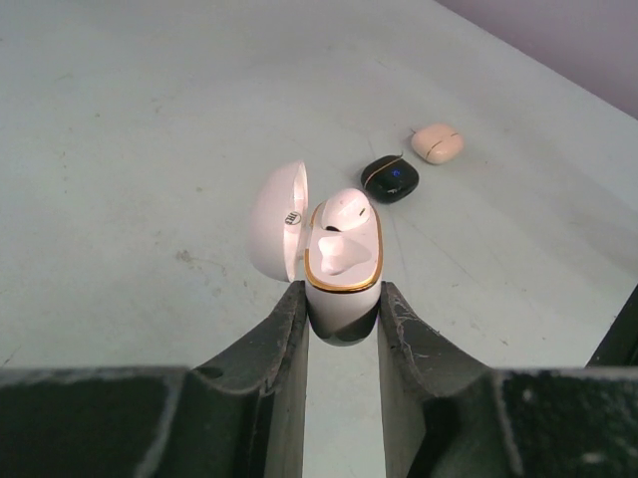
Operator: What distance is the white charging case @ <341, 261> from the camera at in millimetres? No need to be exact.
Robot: It's about 123 mm away.
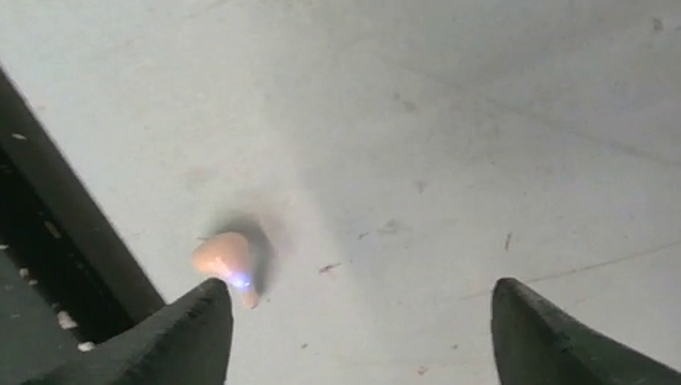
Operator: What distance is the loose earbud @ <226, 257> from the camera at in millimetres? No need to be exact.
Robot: It's about 195 mm away.
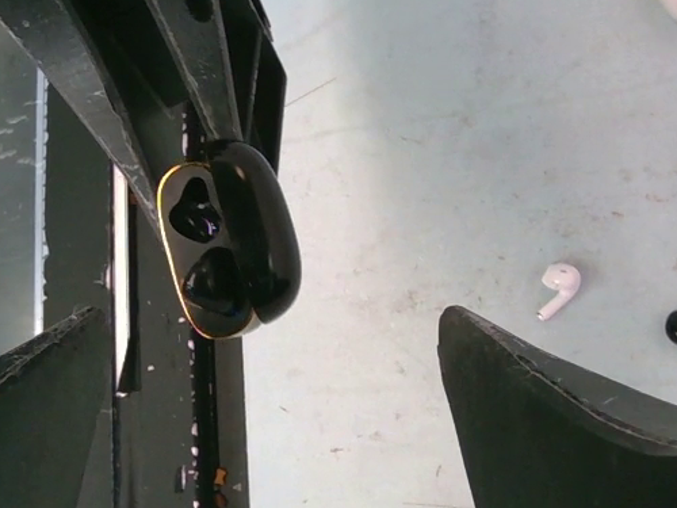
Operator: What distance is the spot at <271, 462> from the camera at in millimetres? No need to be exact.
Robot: It's about 353 mm away.
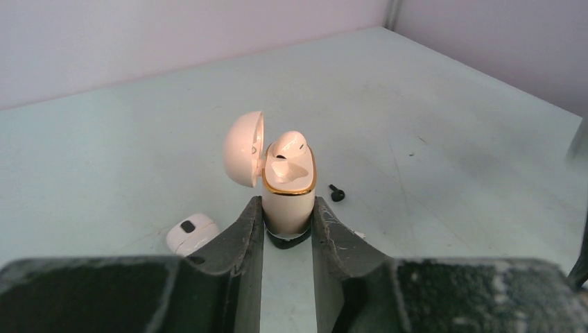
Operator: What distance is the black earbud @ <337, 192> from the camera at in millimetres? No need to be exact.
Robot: It's about 393 mm away.
